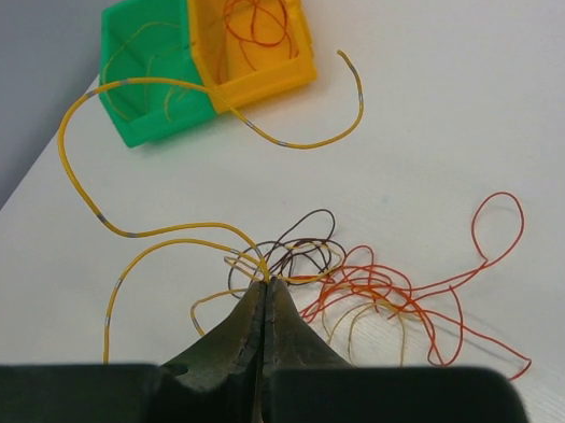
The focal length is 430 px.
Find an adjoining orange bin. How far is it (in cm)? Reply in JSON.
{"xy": [252, 53], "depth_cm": 51.7}
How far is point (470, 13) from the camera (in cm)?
44.7
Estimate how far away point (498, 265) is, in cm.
35.3
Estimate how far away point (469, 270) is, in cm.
35.8
